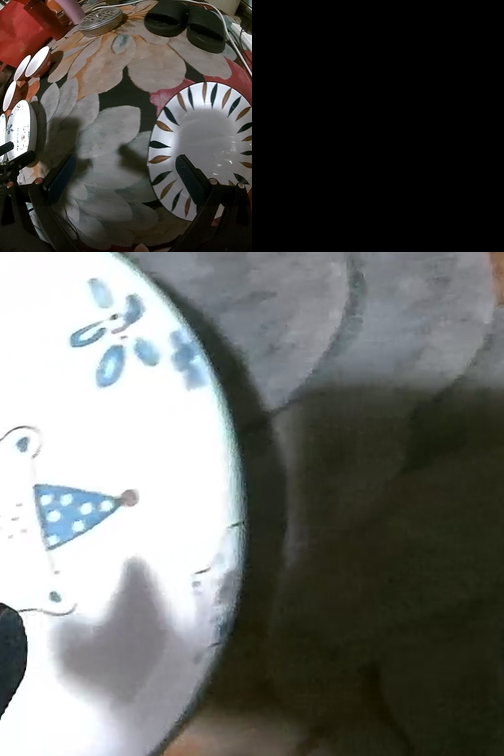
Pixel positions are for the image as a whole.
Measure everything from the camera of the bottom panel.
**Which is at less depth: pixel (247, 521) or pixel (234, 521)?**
pixel (234, 521)

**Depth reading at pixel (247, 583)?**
0.175 m

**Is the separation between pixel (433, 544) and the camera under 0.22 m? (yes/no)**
yes

